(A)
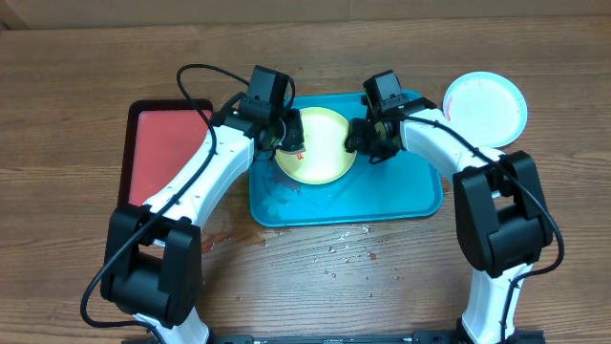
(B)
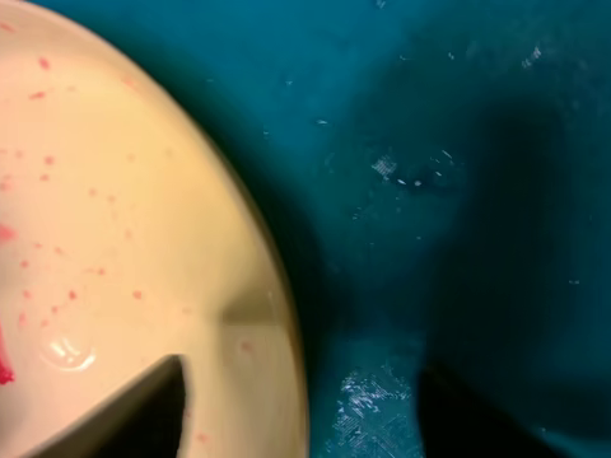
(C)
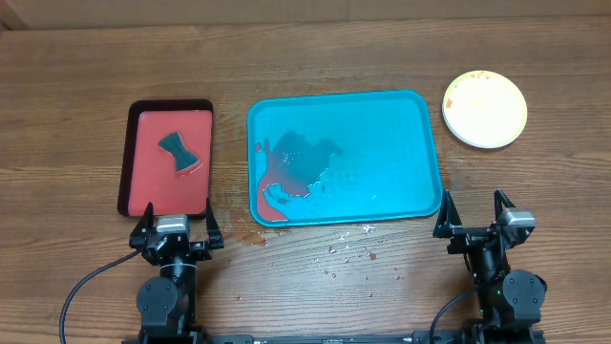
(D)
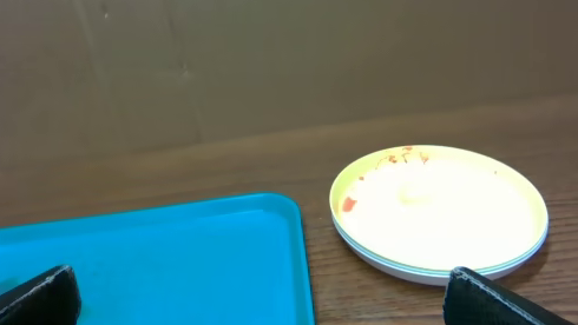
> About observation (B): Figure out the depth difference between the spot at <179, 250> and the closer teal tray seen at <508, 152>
My estimate is 2.5 cm.
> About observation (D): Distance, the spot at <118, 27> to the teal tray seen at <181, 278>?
roughly 40.6 cm
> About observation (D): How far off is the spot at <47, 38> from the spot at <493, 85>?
Somewhere around 69.1 cm.
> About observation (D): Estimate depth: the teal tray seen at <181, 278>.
Around 35.7 cm.
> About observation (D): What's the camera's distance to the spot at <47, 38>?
56.4 cm, roughly.
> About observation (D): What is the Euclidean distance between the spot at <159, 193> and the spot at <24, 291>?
About 45.0 cm apart.
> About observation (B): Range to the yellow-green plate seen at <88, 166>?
Its depth is about 10.9 cm.
